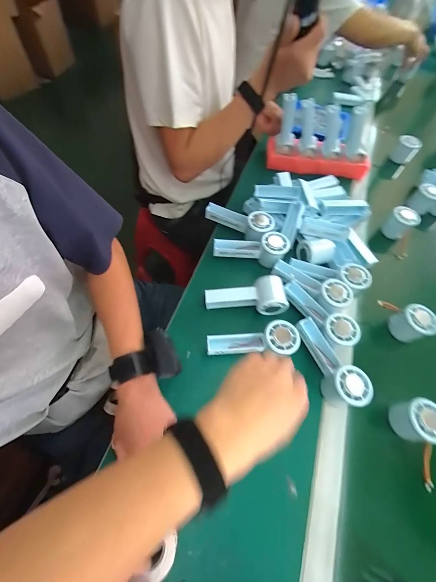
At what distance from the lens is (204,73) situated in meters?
0.497

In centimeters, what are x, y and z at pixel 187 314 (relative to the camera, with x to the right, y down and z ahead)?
(-6.0, 4.6, 49.3)

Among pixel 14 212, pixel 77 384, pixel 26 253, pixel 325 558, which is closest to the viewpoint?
pixel 14 212

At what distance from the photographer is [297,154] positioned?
2.269ft

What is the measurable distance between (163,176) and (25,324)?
0.559 meters

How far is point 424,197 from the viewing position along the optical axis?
665mm

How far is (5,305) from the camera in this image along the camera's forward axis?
0.244m

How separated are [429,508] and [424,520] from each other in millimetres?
28

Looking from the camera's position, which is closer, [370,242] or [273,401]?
[273,401]

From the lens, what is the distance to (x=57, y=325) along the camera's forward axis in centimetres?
33.2

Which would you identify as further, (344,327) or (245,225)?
(245,225)

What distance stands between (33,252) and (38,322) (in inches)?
3.47

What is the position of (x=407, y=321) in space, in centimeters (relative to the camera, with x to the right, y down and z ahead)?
(35.3, 5.7, 47.5)

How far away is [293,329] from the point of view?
42.6 centimetres

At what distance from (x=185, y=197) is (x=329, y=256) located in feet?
1.423

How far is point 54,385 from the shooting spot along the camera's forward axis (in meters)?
0.371

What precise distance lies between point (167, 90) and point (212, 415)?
542 millimetres

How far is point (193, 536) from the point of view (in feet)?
1.103

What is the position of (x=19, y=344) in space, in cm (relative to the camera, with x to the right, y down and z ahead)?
(-22.7, 6.1, 29.2)

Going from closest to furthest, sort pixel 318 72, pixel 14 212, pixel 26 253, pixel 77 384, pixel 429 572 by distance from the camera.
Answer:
pixel 14 212 < pixel 26 253 < pixel 77 384 < pixel 429 572 < pixel 318 72

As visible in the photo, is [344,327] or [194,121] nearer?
[344,327]

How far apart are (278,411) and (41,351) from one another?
0.985 ft

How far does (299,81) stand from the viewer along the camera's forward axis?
1.628 feet
